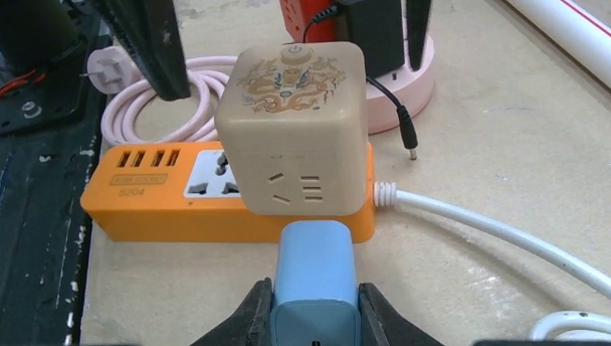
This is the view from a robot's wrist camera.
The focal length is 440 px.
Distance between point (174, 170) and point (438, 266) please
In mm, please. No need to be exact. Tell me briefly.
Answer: The estimated distance from point (438, 266) to point (174, 170) is 149 mm.
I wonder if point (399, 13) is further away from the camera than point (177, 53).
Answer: Yes.
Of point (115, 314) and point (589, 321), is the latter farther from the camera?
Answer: No.
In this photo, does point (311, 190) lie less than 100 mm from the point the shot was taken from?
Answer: No.
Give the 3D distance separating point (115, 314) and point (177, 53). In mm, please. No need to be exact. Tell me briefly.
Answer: Point (115, 314) and point (177, 53) sit about 138 mm from each other.
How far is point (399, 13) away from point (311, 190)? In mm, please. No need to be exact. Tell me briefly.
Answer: Point (399, 13) and point (311, 190) sit about 125 mm from each other.
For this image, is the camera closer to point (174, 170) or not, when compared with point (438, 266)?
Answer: No.
